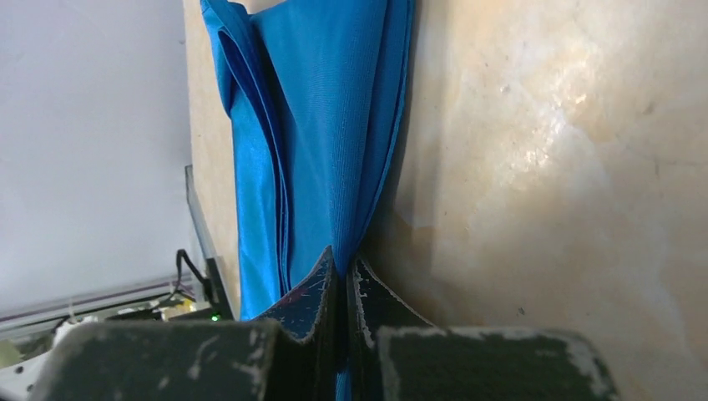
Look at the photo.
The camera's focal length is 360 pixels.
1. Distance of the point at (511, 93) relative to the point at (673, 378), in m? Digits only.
0.061
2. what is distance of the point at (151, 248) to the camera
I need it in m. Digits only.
0.708
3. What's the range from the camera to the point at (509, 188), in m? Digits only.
0.084
